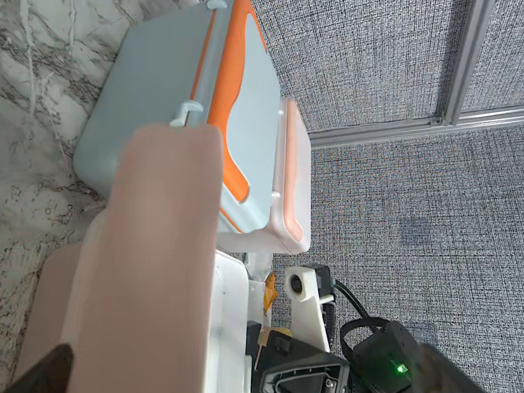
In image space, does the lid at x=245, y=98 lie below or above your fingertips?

above

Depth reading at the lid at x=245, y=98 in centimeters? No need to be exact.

33 centimeters

